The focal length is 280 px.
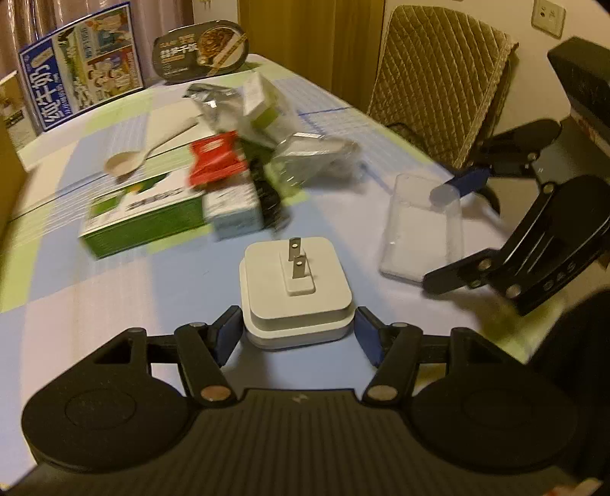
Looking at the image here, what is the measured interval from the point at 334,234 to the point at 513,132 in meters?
0.176

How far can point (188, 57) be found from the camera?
1.574ft

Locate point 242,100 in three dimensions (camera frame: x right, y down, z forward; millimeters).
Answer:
(-65, -159, 290)

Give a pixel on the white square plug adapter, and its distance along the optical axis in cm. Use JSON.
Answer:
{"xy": [296, 290], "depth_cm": 13.9}

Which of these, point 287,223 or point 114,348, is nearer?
point 114,348

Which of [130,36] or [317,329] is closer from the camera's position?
[317,329]

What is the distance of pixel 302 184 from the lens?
26.8 cm

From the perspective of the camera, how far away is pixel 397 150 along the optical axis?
31.8 cm

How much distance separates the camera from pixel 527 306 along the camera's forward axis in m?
0.102

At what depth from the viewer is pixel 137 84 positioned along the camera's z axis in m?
0.494

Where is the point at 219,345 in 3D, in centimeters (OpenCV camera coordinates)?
(-3.2, 4.0, 10.4)

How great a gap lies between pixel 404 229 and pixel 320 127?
203 millimetres

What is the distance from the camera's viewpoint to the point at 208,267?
20.3cm

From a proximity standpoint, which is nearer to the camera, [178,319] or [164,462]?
[164,462]

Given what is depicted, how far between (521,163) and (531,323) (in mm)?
123

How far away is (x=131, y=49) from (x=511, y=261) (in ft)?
2.308

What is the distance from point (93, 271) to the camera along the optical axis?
19.7 centimetres

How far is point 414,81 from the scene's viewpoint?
0.699m
